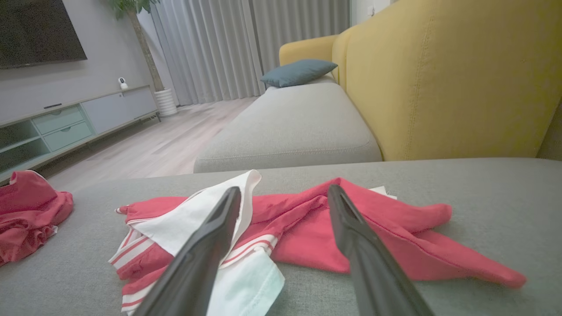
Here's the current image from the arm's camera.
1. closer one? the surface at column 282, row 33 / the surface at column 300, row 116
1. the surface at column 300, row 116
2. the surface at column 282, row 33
1
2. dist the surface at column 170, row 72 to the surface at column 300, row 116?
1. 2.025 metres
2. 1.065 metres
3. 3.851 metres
3
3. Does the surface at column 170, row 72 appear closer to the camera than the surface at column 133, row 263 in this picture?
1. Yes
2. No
2
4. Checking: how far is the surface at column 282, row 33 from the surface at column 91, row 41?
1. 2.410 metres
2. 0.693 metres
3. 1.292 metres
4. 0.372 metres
1
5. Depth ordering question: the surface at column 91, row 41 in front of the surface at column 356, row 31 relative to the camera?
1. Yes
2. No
2
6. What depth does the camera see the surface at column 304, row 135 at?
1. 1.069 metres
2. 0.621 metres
2
